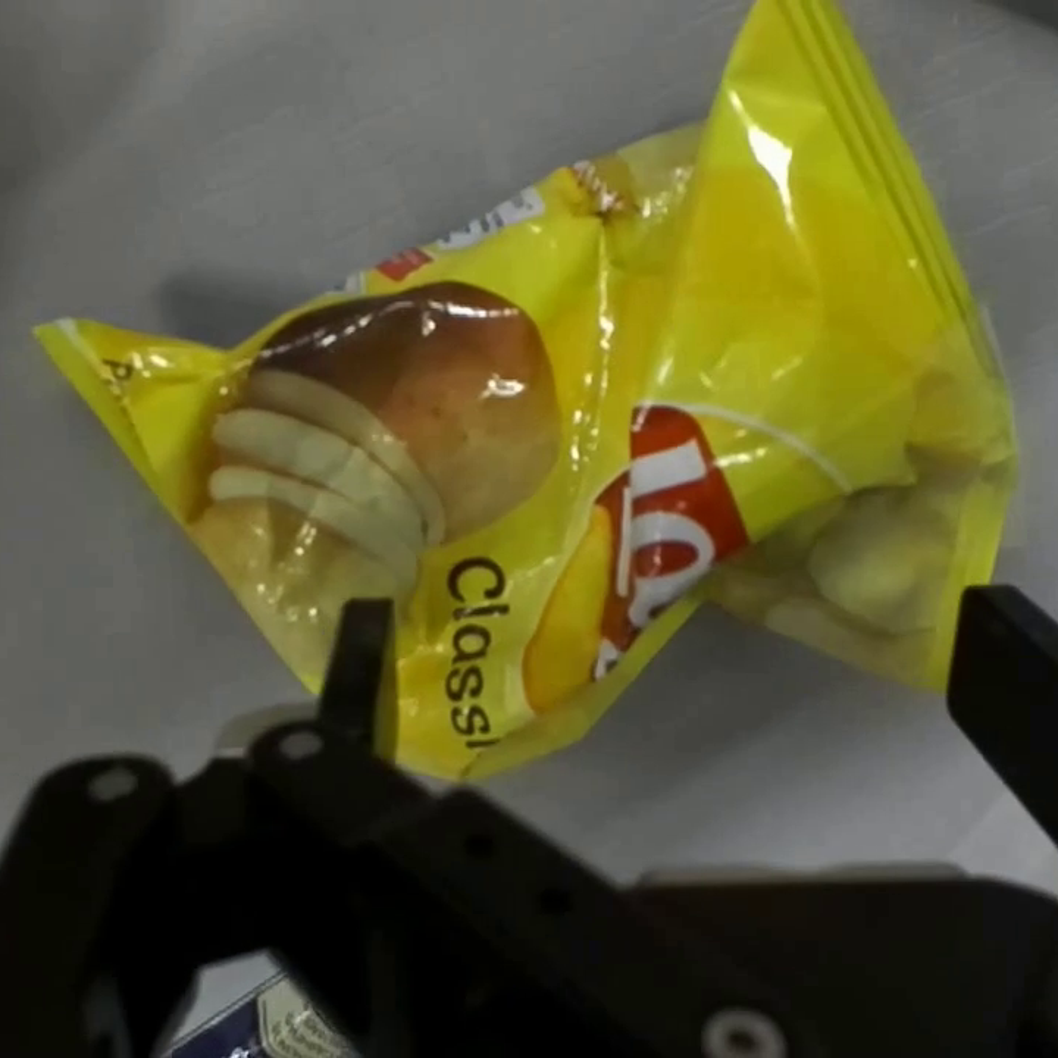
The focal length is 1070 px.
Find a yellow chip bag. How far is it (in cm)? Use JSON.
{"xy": [638, 406], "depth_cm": 15.5}
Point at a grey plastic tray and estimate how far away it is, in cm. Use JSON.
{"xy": [135, 159], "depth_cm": 19.4}
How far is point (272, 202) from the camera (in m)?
0.198
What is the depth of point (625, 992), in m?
0.072
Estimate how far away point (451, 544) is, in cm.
17.6
